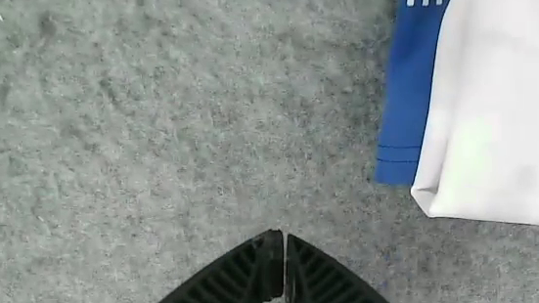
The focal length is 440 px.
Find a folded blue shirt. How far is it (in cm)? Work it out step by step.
Location: (422, 65)
Opposite edges: (391, 54), (435, 63)
Apparent span = √((435 - 391)² + (63 - 54)²) = 45 px
Physical span ≈ 1.9 cm
Distance = focal length × physical span / apparent span = 440 × 1.9 / 45 = 18.6 cm
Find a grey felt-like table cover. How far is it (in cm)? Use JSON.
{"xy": [139, 84], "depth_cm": 21.3}
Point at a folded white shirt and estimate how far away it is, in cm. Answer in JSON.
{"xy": [529, 84], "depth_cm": 16.2}
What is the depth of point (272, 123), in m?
0.219
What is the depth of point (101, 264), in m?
0.251
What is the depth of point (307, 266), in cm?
11.7
